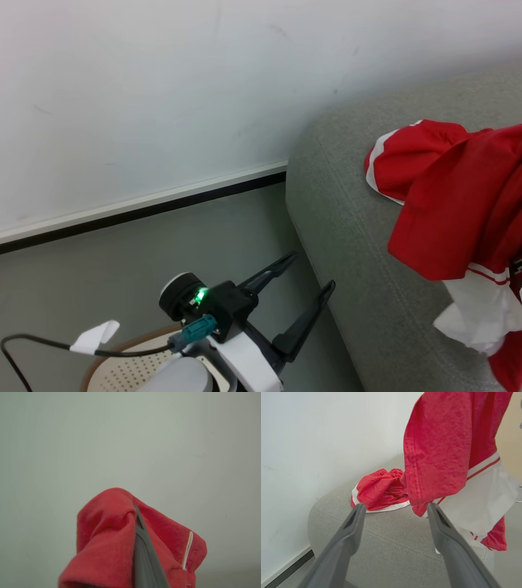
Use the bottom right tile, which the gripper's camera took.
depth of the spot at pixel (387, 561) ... 35.8 cm
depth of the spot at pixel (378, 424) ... 89.5 cm
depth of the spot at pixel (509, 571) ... 65.4 cm
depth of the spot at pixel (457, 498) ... 21.8 cm
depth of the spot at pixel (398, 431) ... 112.4 cm
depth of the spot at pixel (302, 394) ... 51.2 cm
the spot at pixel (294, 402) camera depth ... 49.8 cm
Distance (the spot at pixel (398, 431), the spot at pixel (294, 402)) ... 73.9 cm
